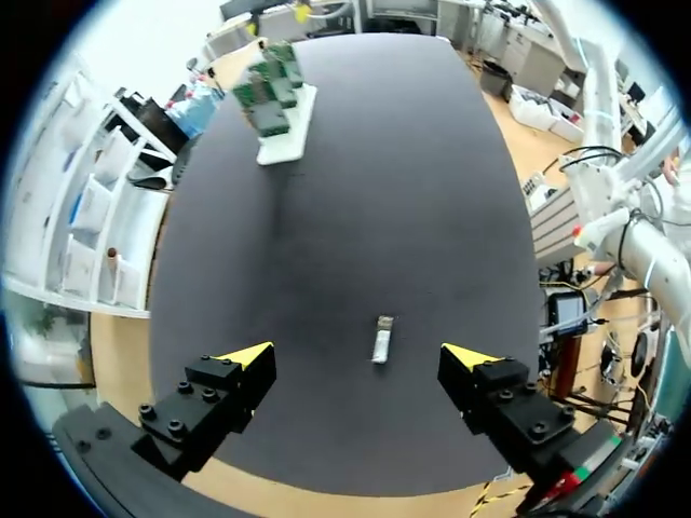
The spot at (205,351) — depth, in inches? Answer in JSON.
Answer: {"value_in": 10.7}
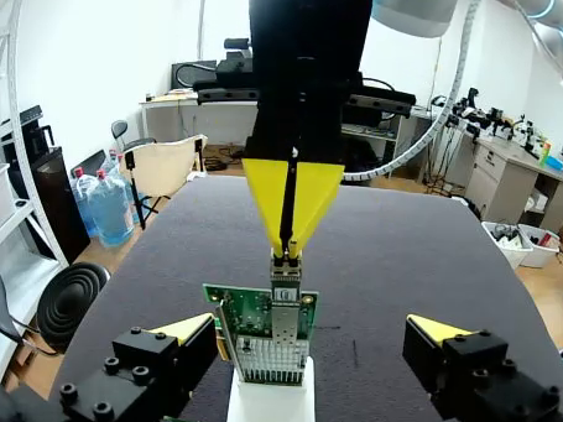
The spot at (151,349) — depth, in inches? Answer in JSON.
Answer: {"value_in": 2.7}
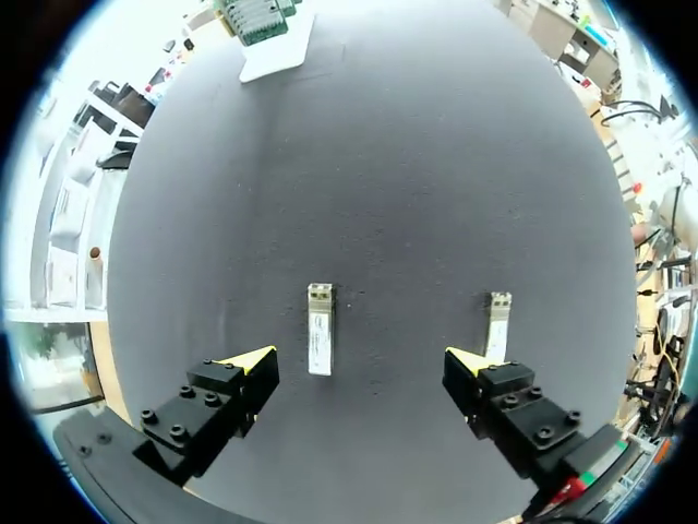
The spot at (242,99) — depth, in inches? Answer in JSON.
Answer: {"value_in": 6.8}
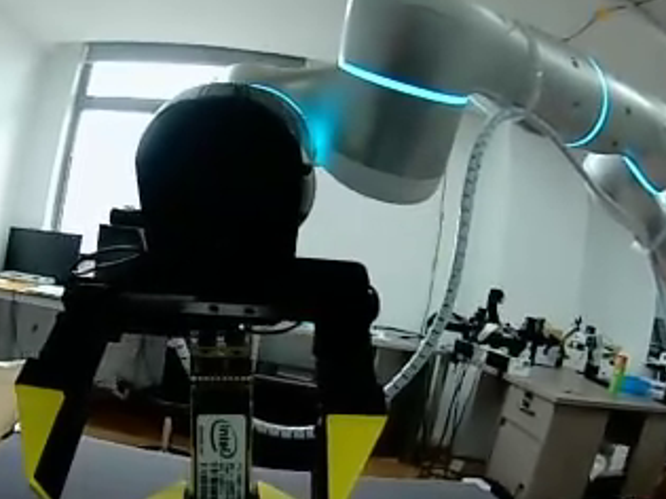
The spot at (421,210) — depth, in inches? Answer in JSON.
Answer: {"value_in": 123.6}
